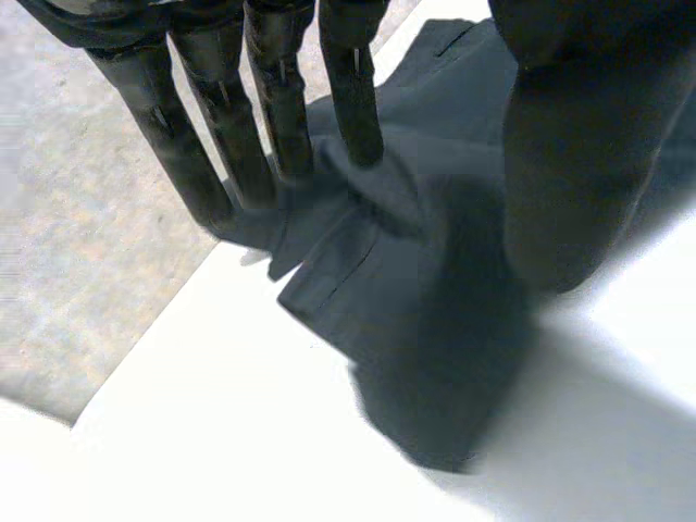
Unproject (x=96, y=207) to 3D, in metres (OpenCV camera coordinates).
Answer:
(-0.391, -0.089, 0.657)

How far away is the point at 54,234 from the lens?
641 millimetres

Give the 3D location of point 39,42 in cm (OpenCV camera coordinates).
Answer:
(-42.5, -30.5, 58.2)

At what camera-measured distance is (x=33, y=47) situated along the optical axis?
1.905 feet

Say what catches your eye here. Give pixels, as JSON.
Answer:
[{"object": "shorts", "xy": [435, 327]}]

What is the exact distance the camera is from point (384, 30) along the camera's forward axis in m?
0.792

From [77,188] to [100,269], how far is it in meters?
0.129

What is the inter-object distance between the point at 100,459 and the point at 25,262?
320 millimetres

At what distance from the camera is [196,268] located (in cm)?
73.8

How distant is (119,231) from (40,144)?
158 millimetres

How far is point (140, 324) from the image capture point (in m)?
0.721

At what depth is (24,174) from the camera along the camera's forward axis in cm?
60.9

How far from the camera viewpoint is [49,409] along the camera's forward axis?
0.686m

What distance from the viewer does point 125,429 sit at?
1.746ft

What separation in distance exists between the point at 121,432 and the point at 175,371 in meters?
0.103
